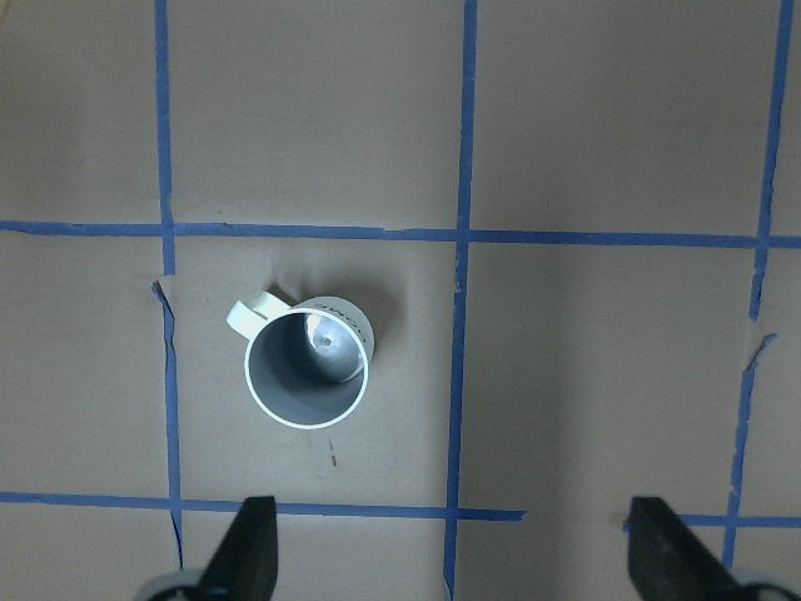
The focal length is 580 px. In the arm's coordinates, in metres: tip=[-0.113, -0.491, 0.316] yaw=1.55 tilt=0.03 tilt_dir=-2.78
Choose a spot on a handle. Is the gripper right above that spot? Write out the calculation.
Handle: at (252, 313)
Where the gripper would land: (426, 338)
Gap right in the picture ≈ -0.122 m
Gap up in the picture ≈ 0.031 m
Picture right, in the arm's axes = (cos(yaw), sin(yaw)) = (cos(1.55), sin(1.55)) = (0.021, 1.000)
Picture up, in the arm's axes = (-sin(yaw), cos(yaw)) = (-1.000, 0.021)
Move = gap right × picture right + gap up × picture up = -0.122 × (0.021, 1.000) + 0.031 × (-1.000, 0.021) = (-0.034, -0.121) m
Target = tip + move = (-0.113, -0.491) + (-0.034, -0.121) = (-0.147, -0.612) m
Distance to move = √((-0.034)² + (-0.121)²) = 0.126 m
Lined up (within 0.02 m)? 0.126 ≥ 0.02, so no
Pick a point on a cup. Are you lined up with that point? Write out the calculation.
Cup: at (309, 349)
Where the gripper would land: (426, 338)
Gap right in the picture ≈ -0.098 m
Gap up in the picture ≈ -0.008 m
Picture right, in the arm's axes = (cos(yaw), sin(yaw)) = (cos(1.55), sin(1.55)) = (0.021, 1.000)
Picture up, in the arm's axes = (-sin(yaw), cos(yaw)) = (-1.000, 0.021)
Move = gap right × picture right + gap up × picture up = -0.098 × (0.021, 1.000) + (-0.008) × (-1.000, 0.021) = (0.006, -0.098) m
Target = tip + move = (-0.113, -0.491) + (0.006, -0.098) = (-0.107, -0.589) m
Distance to move = √(0.006² + (-0.098)²) = 0.098 m
Lined up (within 0.02 m)? 0.098 ≥ 0.02, so no
